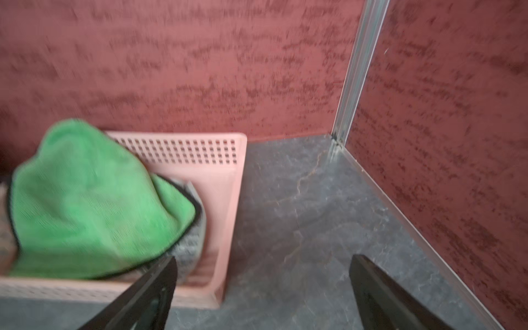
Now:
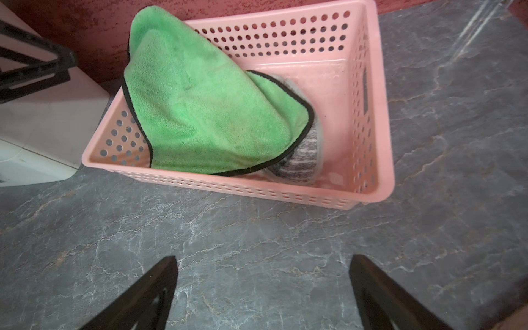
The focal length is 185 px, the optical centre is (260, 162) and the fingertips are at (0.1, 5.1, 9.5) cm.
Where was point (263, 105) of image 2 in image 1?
[154, 205]
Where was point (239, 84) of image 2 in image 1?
[139, 186]
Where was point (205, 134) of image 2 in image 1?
[94, 232]
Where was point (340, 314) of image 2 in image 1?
out of view
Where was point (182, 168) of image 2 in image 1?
[49, 274]
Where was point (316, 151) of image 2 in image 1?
[196, 247]
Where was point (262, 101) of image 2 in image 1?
[154, 201]
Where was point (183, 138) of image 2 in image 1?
[67, 237]
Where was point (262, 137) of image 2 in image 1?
[145, 236]
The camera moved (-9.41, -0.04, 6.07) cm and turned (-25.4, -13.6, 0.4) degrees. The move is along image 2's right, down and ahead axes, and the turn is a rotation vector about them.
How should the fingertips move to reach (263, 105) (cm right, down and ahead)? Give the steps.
Same point in image 1: (154, 205)
Lens distortion: small
Corrected for the turn = (154, 205) rotated by (25.4, 13.6, -0.4) degrees = (207, 122)
Disparity in x = 207 - 263 = -56 px
Pixels from centre = 207 - 260 = -53 px
Depth = (focal length * move right - pixels from centre * move ahead) / disparity = (185 * (-9.41) - (-53) * 6.07) / (-56) = (-1740.85 - (-321.71)) / (-56) = -1419.14 / (-56) = 25.3 cm
Right of the camera: about 0.4 cm
Down from the camera: about -7.3 cm
From the fingertips = (right, down, depth) - fingertips = (0.4, -7.3, 25.3) - (0.1, 5.1, 9.5) = (0.3, -12.4, 15.8) cm
Between the fingers? no
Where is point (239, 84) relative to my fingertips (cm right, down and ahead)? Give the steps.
Same point in image 1: (139, 186)
Lens distortion: small
Corrected for the turn = (139, 186) rotated by (25.4, 13.6, -0.4) degrees = (191, 104)
Disparity in x = 191 - 239 = -48 px
Pixels from centre = 191 - 260 = -69 px
Depth = (focal length * move right - pixels from centre * move ahead) / disparity = (185 * (-9.41) - (-69) * 6.07) / (-48) = (-1740.85 - (-418.83)) / (-48) = -1322.02 / (-48) = 27.5 cm
Right of the camera: about -3.1 cm
Down from the camera: about -10.8 cm
From the fingertips = (right, down, depth) - fingertips = (-3.1, -10.8, 27.5) - (0.1, 5.1, 9.5) = (-3.2, -15.9, 18.0) cm
Between the fingers? no
